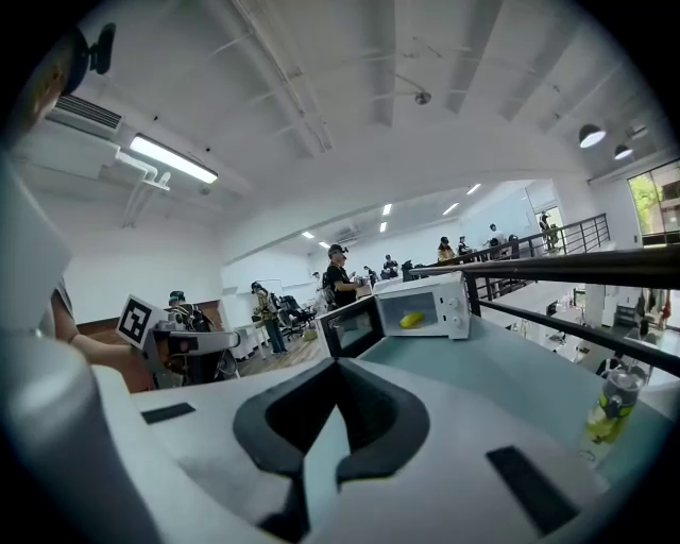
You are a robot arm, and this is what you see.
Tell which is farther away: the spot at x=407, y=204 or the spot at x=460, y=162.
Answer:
The spot at x=407, y=204.
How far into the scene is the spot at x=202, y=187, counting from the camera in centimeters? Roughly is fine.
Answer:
159 cm.
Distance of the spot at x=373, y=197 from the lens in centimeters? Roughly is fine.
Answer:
217 cm.
